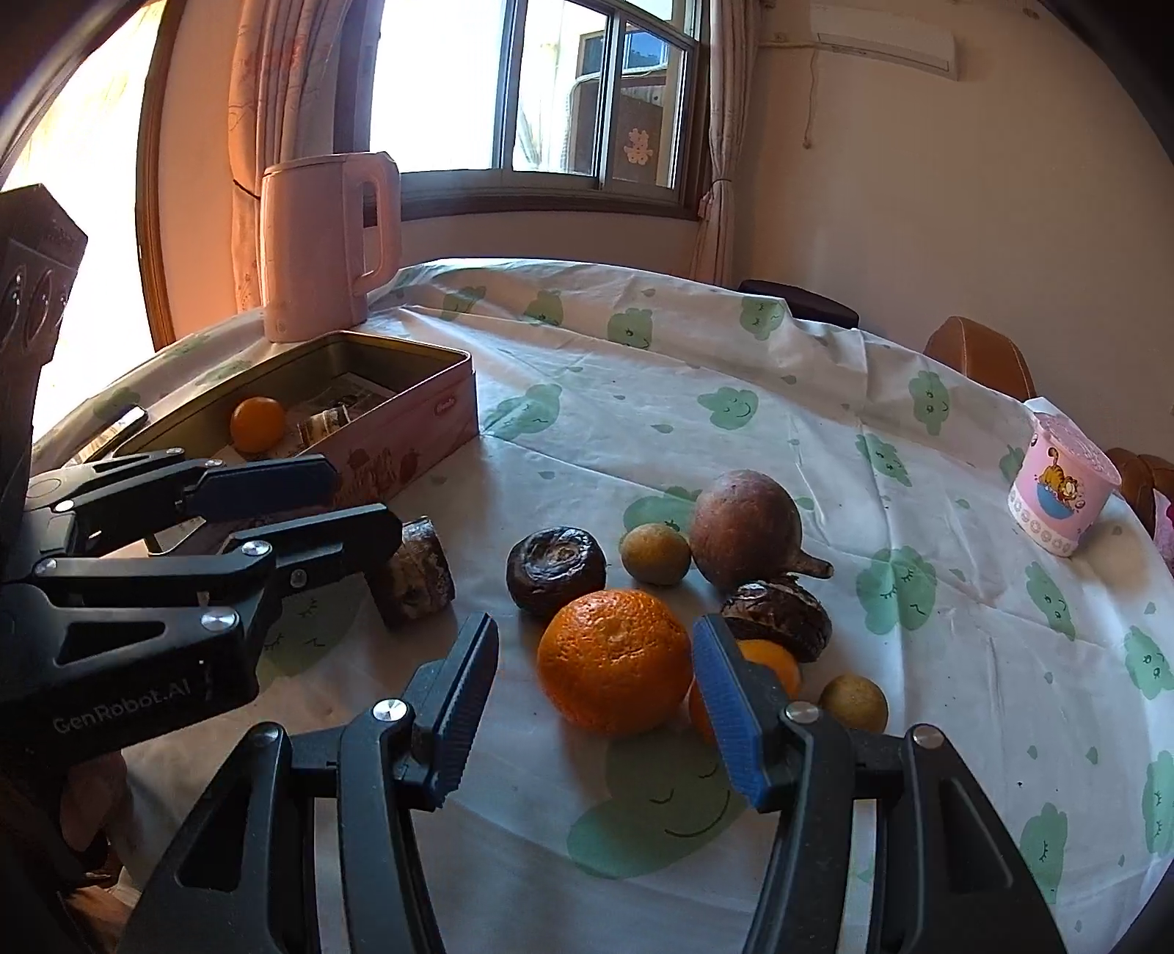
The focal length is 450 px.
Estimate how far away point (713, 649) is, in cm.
10.0
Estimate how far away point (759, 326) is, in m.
0.36
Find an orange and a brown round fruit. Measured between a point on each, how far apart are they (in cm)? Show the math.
Orange: pixel (613, 654), depth ≈ 11.4 cm
Brown round fruit: pixel (654, 551), depth ≈ 16.8 cm
Gap in the image plane ≈ 2.8 cm
Depth gap = 16.8 - 11.4 = 5.4 cm
Straight-line distance = √(gap in the image plane² + depth gap²) = √(2.8² + 5.4²) = 6.1 cm
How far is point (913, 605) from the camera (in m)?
0.17
